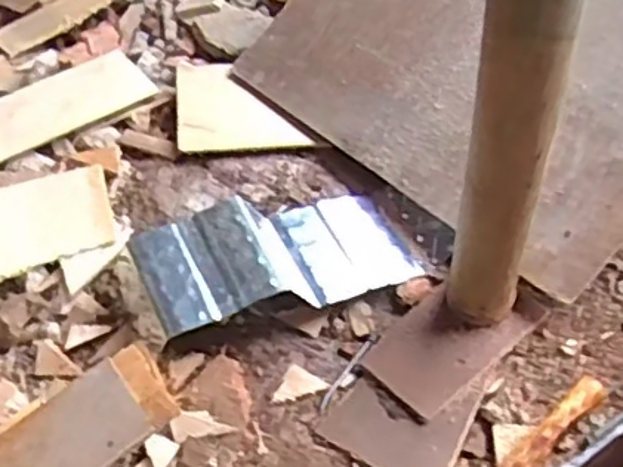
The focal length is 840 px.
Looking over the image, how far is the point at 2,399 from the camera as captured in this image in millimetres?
806

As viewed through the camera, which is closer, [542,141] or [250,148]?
[542,141]

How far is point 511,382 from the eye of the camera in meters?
0.831

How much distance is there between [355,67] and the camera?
101.1 centimetres

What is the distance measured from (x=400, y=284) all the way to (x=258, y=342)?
6.51 inches

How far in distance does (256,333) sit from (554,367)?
0.301 metres

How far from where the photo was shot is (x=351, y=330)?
0.871 m

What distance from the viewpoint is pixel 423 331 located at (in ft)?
2.813

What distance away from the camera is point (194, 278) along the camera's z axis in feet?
2.675

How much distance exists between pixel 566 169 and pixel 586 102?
8.2cm

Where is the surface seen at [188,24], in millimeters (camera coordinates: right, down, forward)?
(-168, -287, 1148)

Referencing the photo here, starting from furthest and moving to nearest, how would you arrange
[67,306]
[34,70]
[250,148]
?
[34,70]
[250,148]
[67,306]

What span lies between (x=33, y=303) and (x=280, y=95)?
0.382 meters

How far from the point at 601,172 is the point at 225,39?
1.724 ft

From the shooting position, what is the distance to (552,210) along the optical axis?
0.867 metres

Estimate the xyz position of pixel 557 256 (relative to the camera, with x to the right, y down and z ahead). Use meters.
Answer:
(0.251, 0.023, 0.855)

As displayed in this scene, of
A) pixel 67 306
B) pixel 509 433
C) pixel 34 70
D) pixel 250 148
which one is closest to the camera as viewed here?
pixel 509 433

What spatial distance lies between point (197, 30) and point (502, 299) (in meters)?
0.577

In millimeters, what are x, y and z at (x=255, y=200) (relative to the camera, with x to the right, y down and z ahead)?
(-65, -38, 963)

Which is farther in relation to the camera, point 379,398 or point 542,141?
point 379,398

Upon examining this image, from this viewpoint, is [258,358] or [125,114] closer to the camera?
[258,358]

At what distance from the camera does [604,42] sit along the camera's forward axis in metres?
0.902

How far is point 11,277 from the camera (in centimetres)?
89.2
